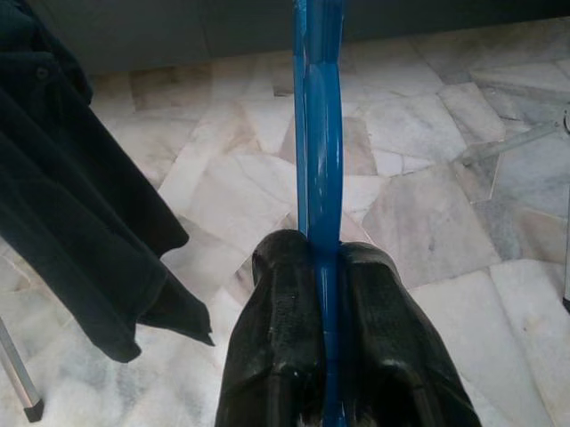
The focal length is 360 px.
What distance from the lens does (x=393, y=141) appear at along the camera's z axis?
1.08 metres

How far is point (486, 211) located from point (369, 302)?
969 mm

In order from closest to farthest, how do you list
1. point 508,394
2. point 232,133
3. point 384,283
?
1. point 384,283
2. point 508,394
3. point 232,133

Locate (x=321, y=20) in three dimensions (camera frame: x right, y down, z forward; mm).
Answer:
(8, -46, 85)

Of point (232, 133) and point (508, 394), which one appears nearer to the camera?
point (508, 394)

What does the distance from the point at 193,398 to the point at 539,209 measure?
0.91m

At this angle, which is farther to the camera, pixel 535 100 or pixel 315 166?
pixel 535 100

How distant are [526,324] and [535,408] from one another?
0.524 ft

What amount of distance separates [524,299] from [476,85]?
2.477 feet

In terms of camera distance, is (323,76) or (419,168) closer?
(323,76)

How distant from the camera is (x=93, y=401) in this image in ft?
2.38

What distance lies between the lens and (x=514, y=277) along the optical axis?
2.621ft

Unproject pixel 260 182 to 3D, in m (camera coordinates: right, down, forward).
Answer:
(-0.076, -0.088, 1.044)

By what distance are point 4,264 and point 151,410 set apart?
614 millimetres

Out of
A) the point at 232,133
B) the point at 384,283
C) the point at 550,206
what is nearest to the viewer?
the point at 384,283

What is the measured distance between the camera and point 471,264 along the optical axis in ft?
2.71

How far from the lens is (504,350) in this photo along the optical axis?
2.336ft

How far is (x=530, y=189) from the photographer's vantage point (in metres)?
0.93

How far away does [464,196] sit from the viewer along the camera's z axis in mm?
936

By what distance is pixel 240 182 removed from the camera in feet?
3.46

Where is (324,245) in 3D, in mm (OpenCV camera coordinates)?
(9, 7, 85)

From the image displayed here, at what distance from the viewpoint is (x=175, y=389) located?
723 mm

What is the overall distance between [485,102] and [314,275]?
128.7 cm
